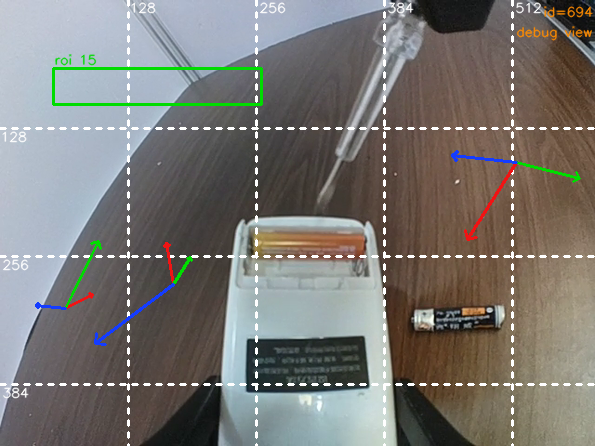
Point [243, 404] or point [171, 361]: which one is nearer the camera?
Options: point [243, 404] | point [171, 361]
point [243, 404]
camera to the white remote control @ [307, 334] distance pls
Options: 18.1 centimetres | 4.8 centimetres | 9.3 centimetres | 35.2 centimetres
9.3 centimetres
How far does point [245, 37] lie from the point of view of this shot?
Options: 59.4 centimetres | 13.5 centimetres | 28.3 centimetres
59.4 centimetres
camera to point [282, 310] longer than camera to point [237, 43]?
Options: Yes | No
No
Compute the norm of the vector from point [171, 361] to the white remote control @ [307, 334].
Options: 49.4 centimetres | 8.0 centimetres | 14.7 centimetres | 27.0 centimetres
14.7 centimetres
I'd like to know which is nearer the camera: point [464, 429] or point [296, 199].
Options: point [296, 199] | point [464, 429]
point [464, 429]
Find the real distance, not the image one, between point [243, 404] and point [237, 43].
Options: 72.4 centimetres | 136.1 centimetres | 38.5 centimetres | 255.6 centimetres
72.4 centimetres
